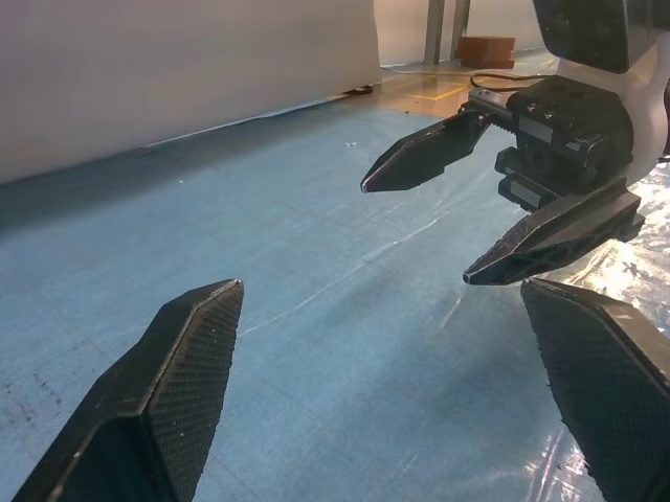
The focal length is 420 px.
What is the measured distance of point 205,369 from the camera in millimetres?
79

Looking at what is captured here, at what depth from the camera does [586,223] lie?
0.543ft

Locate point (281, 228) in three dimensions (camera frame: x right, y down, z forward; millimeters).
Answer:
(-44, -19, 334)

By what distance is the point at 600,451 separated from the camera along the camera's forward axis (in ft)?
0.24

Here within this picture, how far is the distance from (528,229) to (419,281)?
0.356 ft

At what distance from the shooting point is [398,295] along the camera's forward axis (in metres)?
0.25

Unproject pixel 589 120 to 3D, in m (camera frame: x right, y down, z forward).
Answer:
(0.109, -0.057, 0.178)

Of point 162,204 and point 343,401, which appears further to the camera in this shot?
point 162,204

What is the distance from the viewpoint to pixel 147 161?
49.7 centimetres

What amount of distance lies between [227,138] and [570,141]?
1.563 feet

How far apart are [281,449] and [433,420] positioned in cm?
6.5

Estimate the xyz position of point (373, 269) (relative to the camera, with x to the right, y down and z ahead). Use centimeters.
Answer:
(2.4, 1.2, 27.7)

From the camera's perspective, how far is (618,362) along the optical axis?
6.9 cm

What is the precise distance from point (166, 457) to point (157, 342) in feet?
0.06

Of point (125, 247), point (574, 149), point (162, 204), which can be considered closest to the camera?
point (574, 149)

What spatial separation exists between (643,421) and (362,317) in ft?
0.57

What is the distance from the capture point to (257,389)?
0.636 feet

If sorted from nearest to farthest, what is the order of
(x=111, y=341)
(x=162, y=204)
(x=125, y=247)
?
(x=111, y=341)
(x=125, y=247)
(x=162, y=204)

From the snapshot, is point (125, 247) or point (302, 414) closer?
point (302, 414)

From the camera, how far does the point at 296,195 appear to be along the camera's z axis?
390 millimetres

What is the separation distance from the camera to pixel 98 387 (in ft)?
0.21

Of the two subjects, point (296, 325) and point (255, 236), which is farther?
point (255, 236)

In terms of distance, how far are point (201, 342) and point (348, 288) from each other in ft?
0.61
